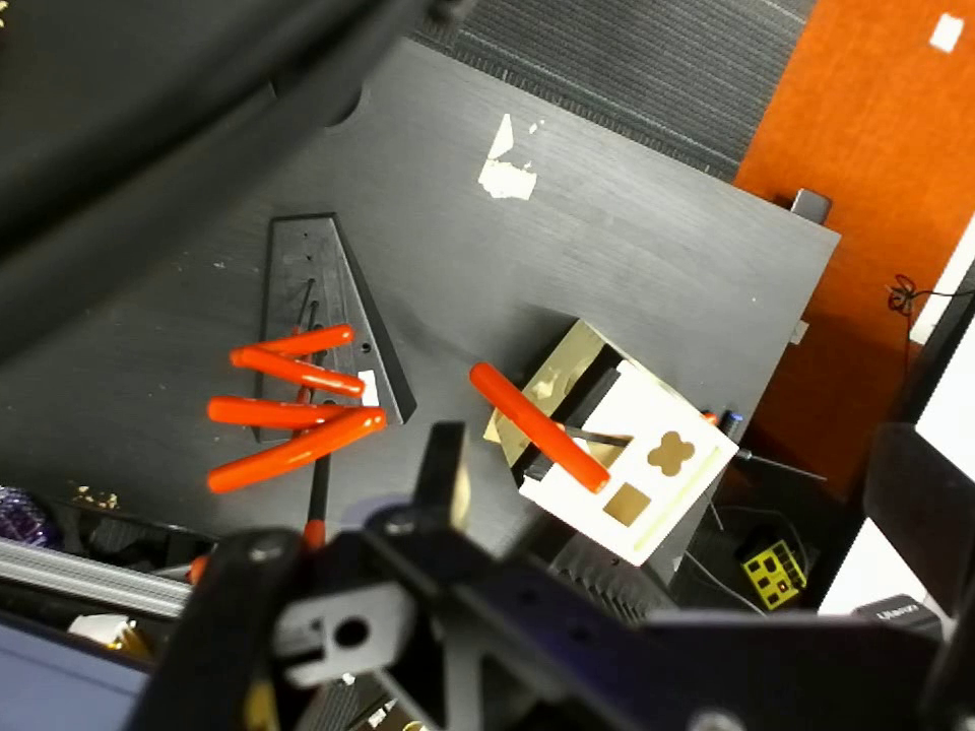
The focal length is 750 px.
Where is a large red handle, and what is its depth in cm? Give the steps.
Location: (491, 382)
Endpoints: (472, 368), (603, 486)
Apparent span = sqrt((603 - 472)**2 + (486 - 368)**2) = 176 px
Actual span ~ 12.6 cm
Depth = focal length * actual span / apparent span = 750 * 12.6 / 176 = 53.7 cm
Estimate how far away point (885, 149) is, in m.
1.62
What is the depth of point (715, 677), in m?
0.08
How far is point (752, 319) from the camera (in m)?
0.78
